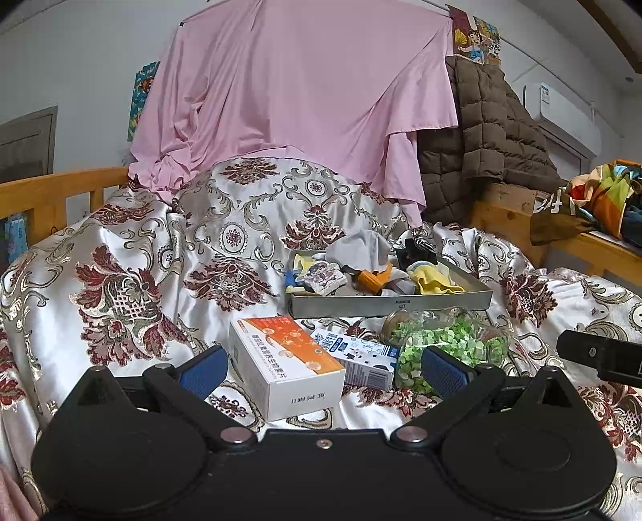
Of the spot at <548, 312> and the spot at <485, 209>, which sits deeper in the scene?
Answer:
The spot at <485, 209> is deeper.
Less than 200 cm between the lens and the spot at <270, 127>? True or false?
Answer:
true
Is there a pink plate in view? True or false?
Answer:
false
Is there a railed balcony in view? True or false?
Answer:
false
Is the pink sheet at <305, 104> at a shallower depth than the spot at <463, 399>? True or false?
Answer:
false
